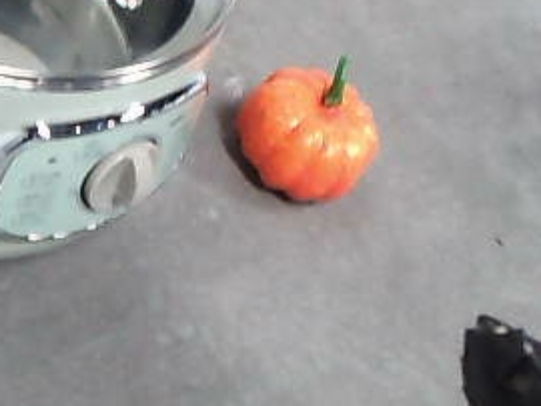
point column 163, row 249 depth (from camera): 49 cm.
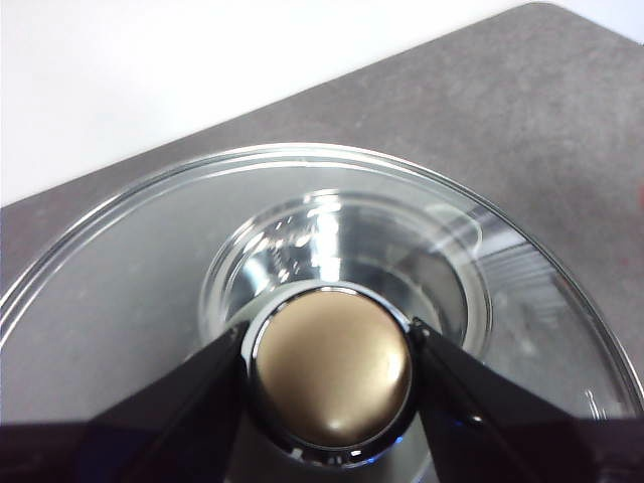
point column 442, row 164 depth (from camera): 67 cm.
